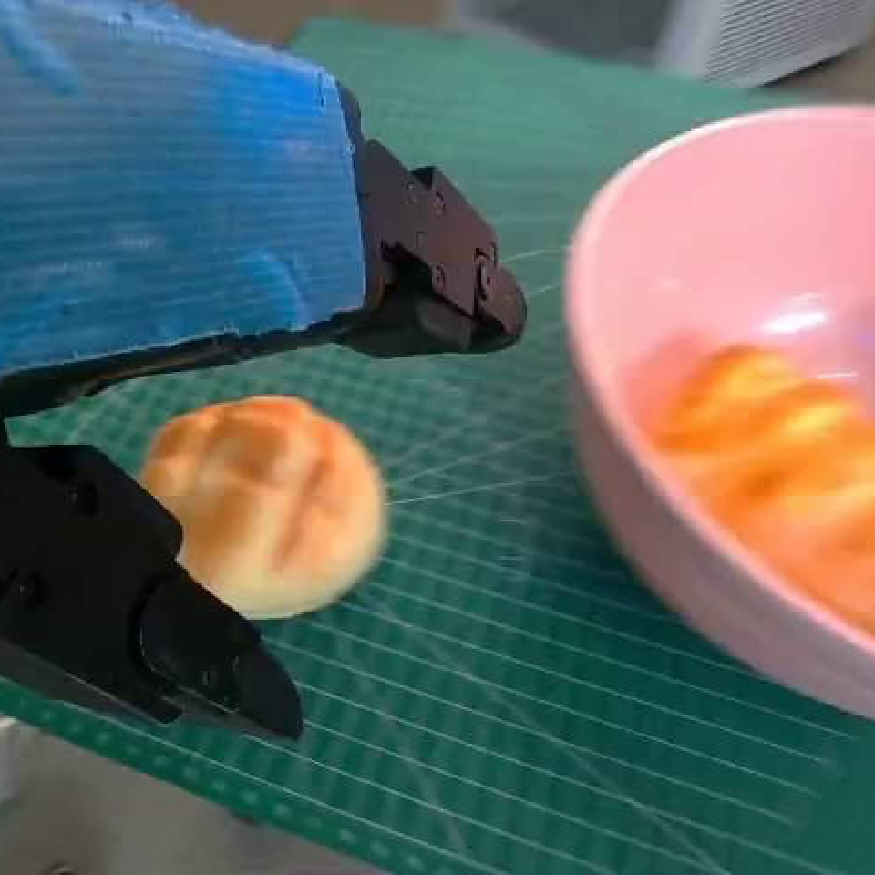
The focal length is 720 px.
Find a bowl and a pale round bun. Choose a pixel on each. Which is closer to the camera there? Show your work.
Bowl: pixel (790, 228), depth ≈ 25.1 cm
Pale round bun: pixel (274, 491), depth ≈ 20.4 cm
Comparison: 20.4 < 25.1
Closer: pale round bun
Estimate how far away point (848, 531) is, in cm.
19.3
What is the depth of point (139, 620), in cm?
8.5
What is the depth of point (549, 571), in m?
0.240
